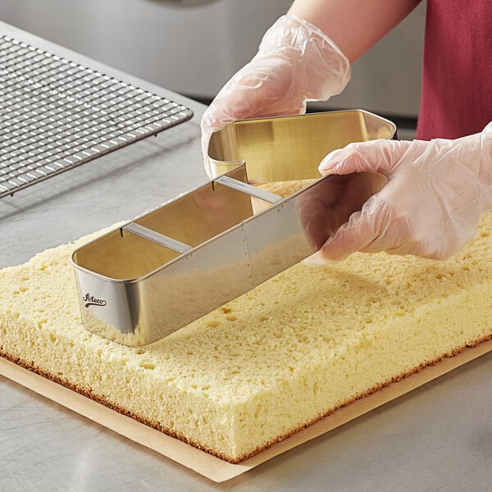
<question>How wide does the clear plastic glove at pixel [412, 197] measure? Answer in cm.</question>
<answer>Approximately 9.1cm</answer>
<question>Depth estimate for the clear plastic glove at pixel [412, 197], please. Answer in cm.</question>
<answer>Approximately 98.5cm</answer>
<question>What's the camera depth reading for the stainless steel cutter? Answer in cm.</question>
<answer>Approximately 100.5cm</answer>
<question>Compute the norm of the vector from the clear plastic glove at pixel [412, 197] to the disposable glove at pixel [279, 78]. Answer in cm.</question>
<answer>Approximately 23.1cm</answer>
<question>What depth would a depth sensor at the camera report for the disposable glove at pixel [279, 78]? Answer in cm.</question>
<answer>Approximately 116.7cm</answer>
